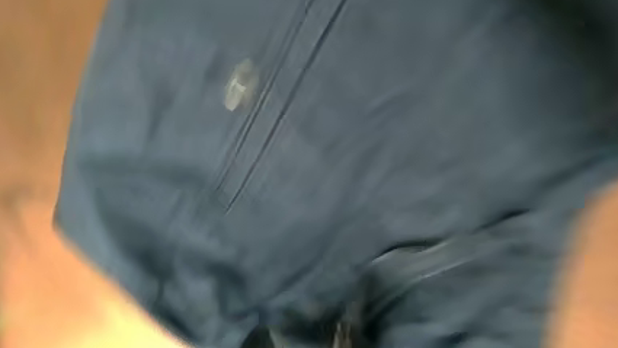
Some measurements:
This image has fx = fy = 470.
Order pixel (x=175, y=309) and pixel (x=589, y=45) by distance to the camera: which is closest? pixel (x=589, y=45)
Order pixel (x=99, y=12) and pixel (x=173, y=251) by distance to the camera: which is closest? pixel (x=173, y=251)
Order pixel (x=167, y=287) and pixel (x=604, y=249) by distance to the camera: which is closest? pixel (x=604, y=249)
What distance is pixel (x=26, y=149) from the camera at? 0.337 m
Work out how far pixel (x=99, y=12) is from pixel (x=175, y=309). 0.188 m
